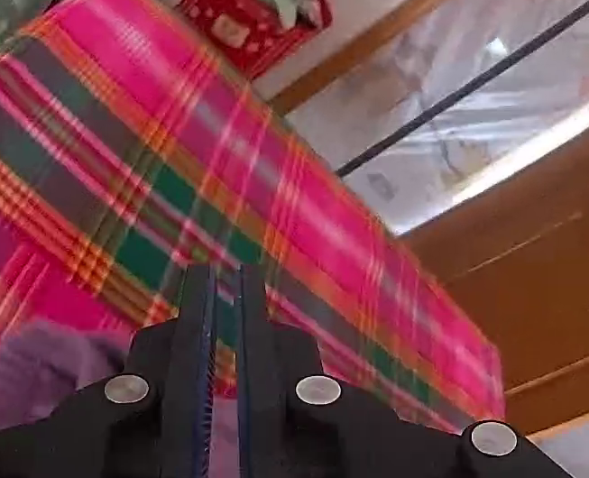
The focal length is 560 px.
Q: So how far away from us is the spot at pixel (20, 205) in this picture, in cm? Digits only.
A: 30.5
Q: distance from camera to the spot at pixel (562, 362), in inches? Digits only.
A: 48.5
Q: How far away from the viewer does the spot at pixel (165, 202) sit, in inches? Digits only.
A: 16.0
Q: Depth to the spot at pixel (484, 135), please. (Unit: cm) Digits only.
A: 185.1
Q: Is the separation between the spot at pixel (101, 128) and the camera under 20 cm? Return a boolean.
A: false
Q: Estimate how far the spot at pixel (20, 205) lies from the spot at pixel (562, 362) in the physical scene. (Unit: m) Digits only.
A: 1.279
